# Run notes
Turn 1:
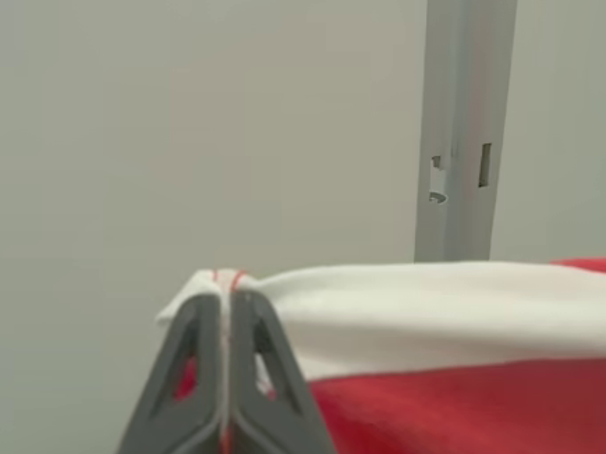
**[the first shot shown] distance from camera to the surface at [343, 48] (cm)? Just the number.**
43.7

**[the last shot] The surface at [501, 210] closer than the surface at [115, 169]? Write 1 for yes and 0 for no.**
0

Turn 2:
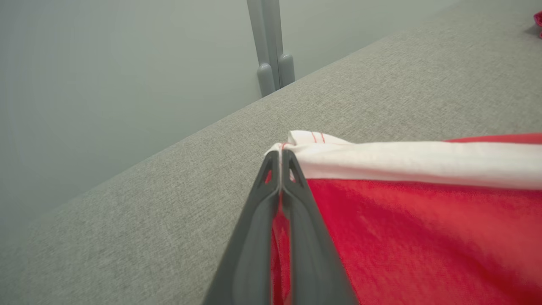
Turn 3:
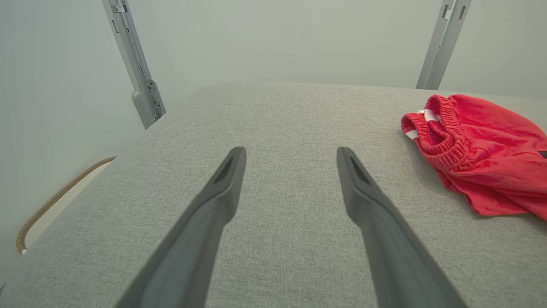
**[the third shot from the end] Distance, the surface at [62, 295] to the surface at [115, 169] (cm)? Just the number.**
8.8

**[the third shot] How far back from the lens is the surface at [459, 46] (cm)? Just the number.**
62.5

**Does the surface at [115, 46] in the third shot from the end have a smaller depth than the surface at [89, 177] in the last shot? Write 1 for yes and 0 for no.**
1

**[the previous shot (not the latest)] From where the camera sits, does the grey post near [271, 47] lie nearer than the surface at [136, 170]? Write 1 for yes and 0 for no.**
0

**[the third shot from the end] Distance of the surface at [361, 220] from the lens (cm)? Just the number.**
48.6

